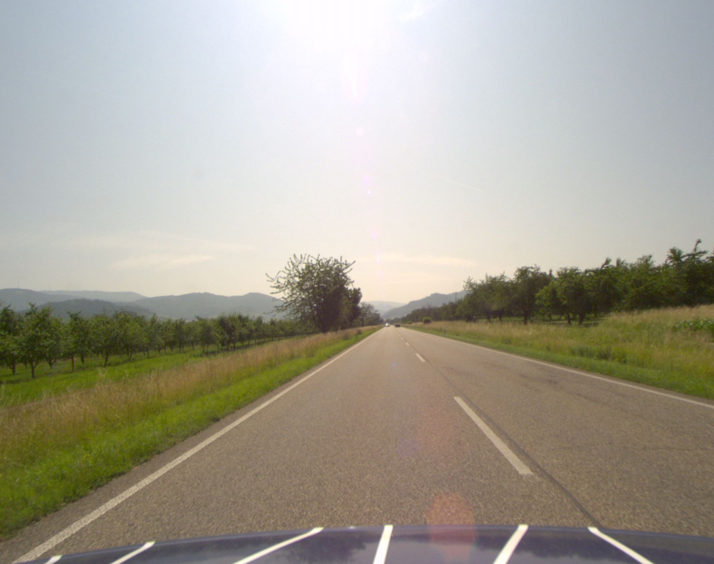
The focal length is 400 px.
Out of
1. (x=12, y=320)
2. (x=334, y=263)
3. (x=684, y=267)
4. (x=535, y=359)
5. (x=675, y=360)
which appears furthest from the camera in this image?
(x=334, y=263)

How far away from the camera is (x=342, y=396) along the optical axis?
904 centimetres

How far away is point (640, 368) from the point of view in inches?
442

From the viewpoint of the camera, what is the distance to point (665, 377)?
895 cm

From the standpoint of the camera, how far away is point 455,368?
13560 millimetres

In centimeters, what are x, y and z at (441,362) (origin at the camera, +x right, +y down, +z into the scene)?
(334, 319, 1519)

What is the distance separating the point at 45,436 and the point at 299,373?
768cm

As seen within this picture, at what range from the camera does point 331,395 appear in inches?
368

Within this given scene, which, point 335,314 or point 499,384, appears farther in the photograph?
point 335,314

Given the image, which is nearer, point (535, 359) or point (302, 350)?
point (535, 359)

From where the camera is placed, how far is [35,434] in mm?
6035

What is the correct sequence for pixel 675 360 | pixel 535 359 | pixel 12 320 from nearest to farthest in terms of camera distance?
pixel 675 360 < pixel 535 359 < pixel 12 320

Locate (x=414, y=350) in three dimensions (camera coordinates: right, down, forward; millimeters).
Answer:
(3396, 3988, 22713)

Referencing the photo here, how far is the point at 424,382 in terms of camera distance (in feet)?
34.8

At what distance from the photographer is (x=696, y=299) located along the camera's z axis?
39.2 meters

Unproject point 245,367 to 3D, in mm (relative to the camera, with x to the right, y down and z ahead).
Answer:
(-4024, 3163, 14679)

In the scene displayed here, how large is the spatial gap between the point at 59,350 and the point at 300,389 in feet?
97.0

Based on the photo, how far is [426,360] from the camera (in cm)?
1655

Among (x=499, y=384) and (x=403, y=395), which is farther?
(x=499, y=384)

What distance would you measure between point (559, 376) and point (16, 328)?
41.9 m

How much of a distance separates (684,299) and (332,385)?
151 feet

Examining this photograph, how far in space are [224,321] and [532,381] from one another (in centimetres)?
5233

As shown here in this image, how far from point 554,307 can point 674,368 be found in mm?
36293
